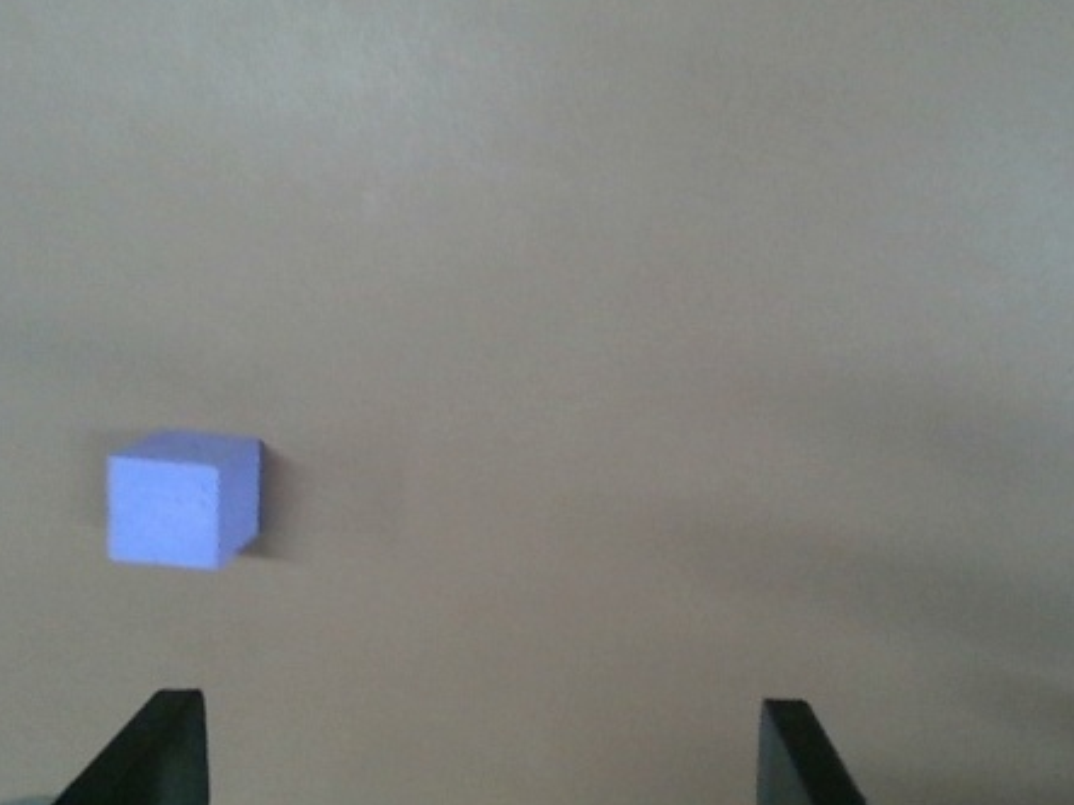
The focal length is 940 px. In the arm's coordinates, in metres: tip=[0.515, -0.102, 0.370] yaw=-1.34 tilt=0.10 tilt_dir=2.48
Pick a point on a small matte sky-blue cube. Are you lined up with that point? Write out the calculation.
Small matte sky-blue cube: at (183, 491)
Spot straight below the gripper: (579, 400)
Offset right in the picture ≈ -0.209 m
Offset up in the picture ≈ -0.038 m
Picture right, in the arm's axes = (cos(yaw), sin(yaw)) = (cos(-1.34), sin(-1.34)) = (0.229, -0.973)
Picture up, in the arm's axes = (-sin(yaw), cos(yaw)) = (0.973, 0.229)
Move = offset right × picture right + offset up × picture up = -0.209 × (0.229, -0.973) + (-0.038) × (0.973, 0.229) = (-0.085, 0.195) m
Goal = tip + move = (0.515, -0.102) + (-0.085, 0.195) = (0.430, 0.093) m
Distance to move = √((-0.085)² + 0.195²) = 0.213 m
Lined up (within 0.02 m)? 0.213 ≥ 0.02, so no
